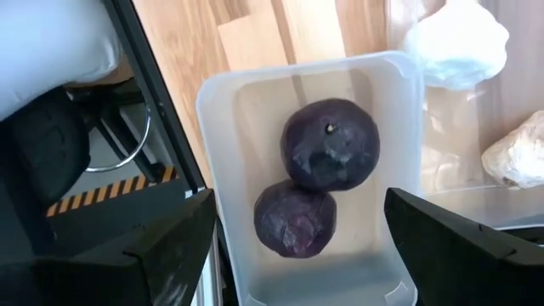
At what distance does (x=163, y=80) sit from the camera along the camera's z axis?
0.723 ft

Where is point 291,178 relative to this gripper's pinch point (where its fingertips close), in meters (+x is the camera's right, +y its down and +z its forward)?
(0.002, -0.002, 0.086)

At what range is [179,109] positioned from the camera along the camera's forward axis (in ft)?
0.742

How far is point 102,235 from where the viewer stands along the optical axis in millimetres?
1310

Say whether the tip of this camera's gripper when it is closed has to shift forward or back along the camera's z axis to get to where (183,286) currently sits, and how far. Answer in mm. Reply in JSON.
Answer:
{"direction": "back", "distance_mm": 33}

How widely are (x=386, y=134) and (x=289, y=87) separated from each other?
0.085m

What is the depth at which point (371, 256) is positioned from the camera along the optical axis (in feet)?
0.837

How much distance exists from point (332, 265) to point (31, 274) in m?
0.254

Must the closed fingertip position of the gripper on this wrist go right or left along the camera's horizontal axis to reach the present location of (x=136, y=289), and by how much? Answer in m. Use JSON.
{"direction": "left", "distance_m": 0.039}

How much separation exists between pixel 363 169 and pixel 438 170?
0.098 metres

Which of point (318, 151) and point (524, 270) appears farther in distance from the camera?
point (318, 151)

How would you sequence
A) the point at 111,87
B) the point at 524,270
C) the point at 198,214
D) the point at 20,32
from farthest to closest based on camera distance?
the point at 111,87 > the point at 20,32 > the point at 198,214 > the point at 524,270

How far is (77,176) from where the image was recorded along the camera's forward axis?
1.878 feet

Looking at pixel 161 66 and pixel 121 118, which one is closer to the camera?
pixel 161 66

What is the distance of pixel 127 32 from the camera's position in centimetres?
20.9

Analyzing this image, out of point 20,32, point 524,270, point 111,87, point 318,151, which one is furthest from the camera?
point 111,87

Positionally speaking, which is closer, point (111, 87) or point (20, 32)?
point (20, 32)

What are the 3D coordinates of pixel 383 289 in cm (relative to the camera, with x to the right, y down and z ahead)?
(8.7, 10.8, 21.8)

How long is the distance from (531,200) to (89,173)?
1466mm

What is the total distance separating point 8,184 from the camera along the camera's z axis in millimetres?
521

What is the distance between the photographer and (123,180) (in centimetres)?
124.1

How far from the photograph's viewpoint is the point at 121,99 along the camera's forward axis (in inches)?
40.23

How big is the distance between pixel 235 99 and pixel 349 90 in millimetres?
90

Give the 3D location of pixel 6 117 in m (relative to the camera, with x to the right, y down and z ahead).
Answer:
(-0.520, -0.072, 0.527)

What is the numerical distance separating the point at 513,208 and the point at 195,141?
285 millimetres

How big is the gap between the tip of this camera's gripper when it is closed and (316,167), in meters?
0.073

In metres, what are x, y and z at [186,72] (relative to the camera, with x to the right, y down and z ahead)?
(-0.070, -0.065, 0.217)
